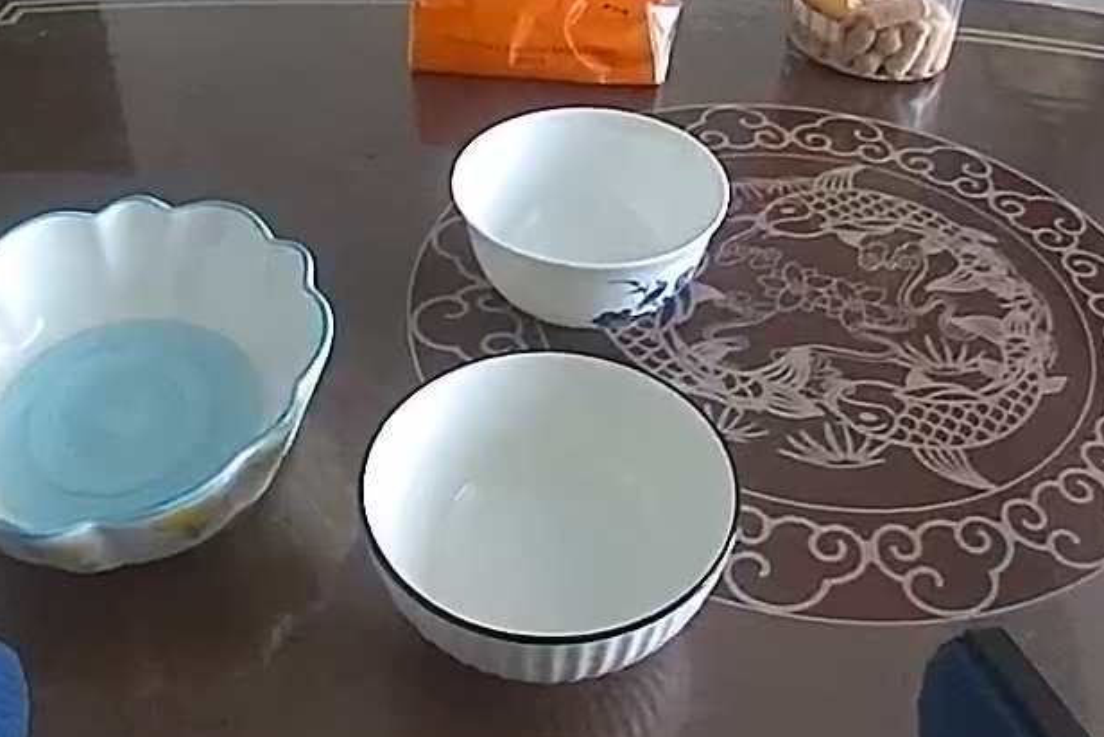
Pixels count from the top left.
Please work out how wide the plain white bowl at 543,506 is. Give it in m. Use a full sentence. The real width of the plain white bowl at 543,506 is roughly 0.111 meters.
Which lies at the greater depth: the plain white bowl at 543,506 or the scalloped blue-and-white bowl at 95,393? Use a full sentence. Between the plain white bowl at 543,506 and the scalloped blue-and-white bowl at 95,393, the more distant from the lens is the scalloped blue-and-white bowl.
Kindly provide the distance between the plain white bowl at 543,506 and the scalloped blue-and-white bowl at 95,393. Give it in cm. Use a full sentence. The plain white bowl at 543,506 and the scalloped blue-and-white bowl at 95,393 sit about 19.1 centimeters from each other.
